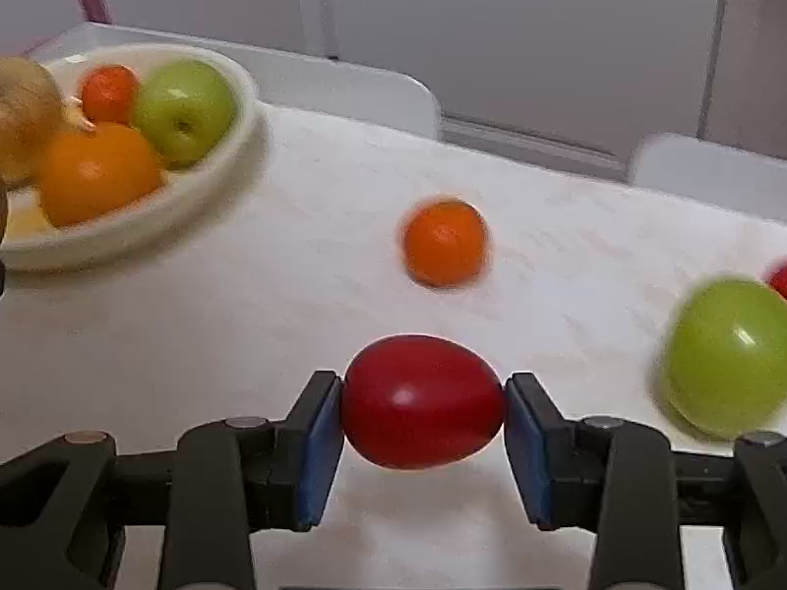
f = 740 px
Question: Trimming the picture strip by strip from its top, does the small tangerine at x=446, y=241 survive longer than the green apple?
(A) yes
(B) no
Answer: (B) no

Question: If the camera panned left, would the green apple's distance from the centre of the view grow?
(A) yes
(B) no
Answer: (A) yes

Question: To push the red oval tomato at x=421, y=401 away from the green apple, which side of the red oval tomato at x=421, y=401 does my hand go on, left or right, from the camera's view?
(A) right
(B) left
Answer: (A) right

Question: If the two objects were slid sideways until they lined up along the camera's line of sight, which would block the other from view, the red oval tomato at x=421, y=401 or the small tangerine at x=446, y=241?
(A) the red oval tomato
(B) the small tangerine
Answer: (A) the red oval tomato

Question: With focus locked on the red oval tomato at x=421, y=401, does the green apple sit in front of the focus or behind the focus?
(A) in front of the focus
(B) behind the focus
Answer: (B) behind the focus

